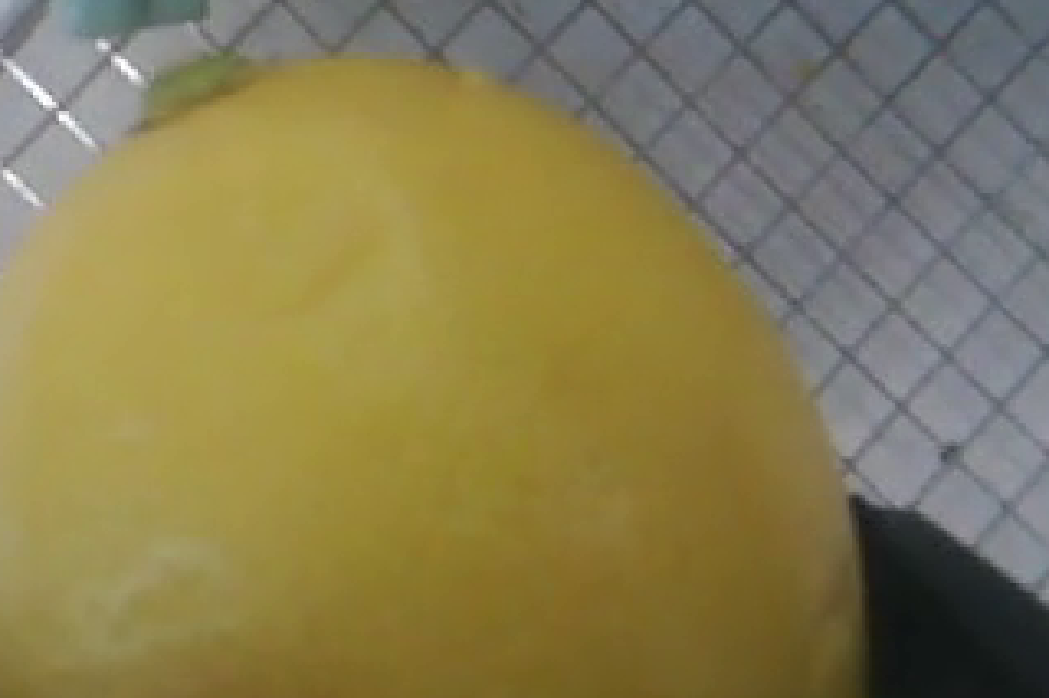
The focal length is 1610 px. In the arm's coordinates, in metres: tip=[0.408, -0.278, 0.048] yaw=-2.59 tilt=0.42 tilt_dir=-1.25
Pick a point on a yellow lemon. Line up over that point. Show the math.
Yellow lemon: at (398, 562)
Going straight down, the gripper lands at: (361, 626)
Error right in the image ~ -0.002 m
Error up in the image ~ 0.012 m
Image right, in the arm's axes = (cos(yaw), sin(yaw)) = (cos(-2.59), sin(-2.59)) = (-0.852, -0.524)
Image up, in the arm's axes = (-sin(yaw), cos(yaw)) = (0.524, -0.852)
Move = error right * image right + error up * image up = -0.002 * (-0.852, -0.524) + 0.012 * (0.524, -0.852) = (0.008, -0.009) m
Goal = tip + move = (0.408, -0.278) + (0.008, -0.009) = (0.416, -0.287) m
Distance to move = sqrt(0.008**2 + (-0.009)**2) = 0.012 m
Lined up to begin with (within 0.02 m)? 0.012 < 0.02, so yes
